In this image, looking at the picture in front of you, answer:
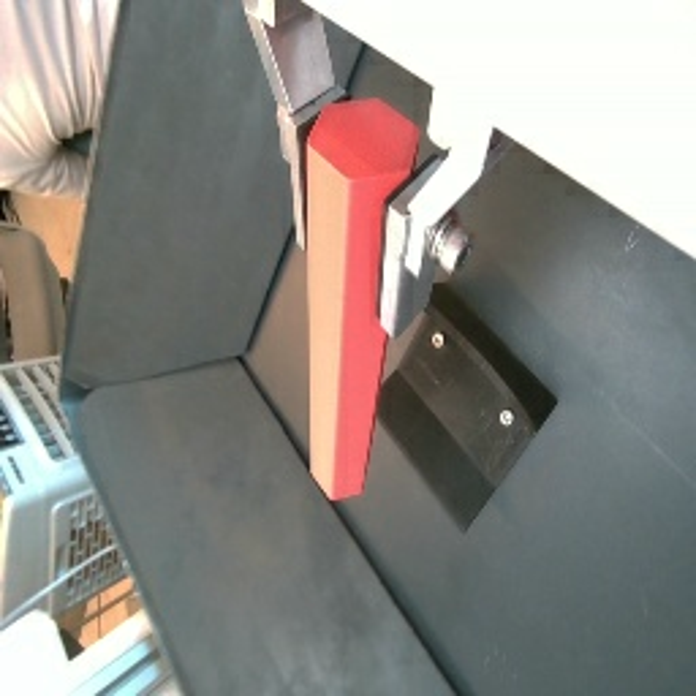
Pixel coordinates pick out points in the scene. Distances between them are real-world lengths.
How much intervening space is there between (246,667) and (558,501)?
321mm

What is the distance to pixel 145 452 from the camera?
1.693 feet

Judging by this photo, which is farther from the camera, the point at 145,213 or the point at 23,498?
the point at 23,498

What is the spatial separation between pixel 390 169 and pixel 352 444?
100 millimetres

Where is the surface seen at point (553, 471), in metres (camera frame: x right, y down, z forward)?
(0.172, 0.075, 0.340)

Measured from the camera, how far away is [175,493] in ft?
1.622

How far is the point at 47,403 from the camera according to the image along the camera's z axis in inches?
45.68

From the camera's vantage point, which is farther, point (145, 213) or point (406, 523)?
point (145, 213)

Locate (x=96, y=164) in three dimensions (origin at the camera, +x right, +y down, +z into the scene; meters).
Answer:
(-0.255, -0.144, 0.441)

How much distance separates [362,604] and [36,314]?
173.7 cm

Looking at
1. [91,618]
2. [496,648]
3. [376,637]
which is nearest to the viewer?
[496,648]

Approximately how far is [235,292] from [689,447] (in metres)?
0.433

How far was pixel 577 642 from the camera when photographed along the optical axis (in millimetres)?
341

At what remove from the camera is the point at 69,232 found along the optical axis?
258.0cm

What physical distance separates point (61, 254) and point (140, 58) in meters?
2.793

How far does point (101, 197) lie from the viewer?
453mm

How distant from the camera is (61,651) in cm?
46.2

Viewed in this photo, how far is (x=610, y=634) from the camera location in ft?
1.071

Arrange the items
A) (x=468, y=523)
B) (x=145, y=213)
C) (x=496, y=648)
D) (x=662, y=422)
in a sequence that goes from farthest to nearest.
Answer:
(x=145, y=213)
(x=496, y=648)
(x=468, y=523)
(x=662, y=422)

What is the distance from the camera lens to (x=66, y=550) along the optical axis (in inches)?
39.80

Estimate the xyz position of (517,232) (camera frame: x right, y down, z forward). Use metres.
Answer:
(0.143, -0.070, 0.339)

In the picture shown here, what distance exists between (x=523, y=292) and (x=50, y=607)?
1.199 m

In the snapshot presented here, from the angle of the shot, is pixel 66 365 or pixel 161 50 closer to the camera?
pixel 161 50
